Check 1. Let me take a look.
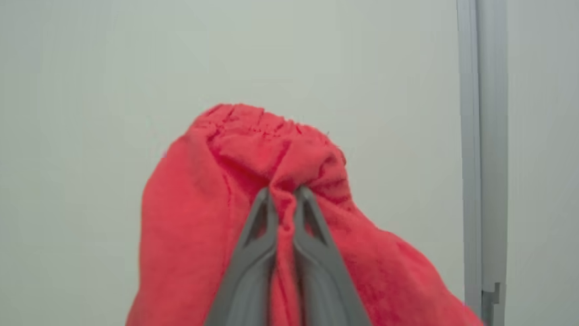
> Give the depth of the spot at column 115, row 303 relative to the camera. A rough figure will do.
approx. 0.44 m
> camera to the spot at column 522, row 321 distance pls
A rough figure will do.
approx. 0.47 m
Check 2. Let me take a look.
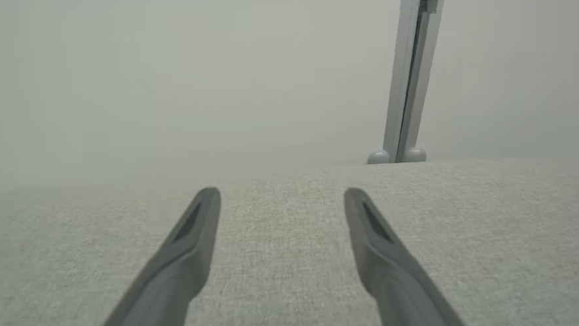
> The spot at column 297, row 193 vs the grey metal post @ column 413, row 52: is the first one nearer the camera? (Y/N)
Y
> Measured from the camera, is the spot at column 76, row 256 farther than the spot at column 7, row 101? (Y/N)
N
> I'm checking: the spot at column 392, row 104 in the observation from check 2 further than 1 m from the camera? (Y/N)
N
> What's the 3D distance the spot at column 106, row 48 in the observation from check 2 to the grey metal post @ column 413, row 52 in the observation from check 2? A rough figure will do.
approx. 0.47 m
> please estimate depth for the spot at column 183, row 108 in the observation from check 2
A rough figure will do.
approx. 0.53 m
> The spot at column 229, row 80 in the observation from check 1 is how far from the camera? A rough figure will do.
approx. 0.43 m
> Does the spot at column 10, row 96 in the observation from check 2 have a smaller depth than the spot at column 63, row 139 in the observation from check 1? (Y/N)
N
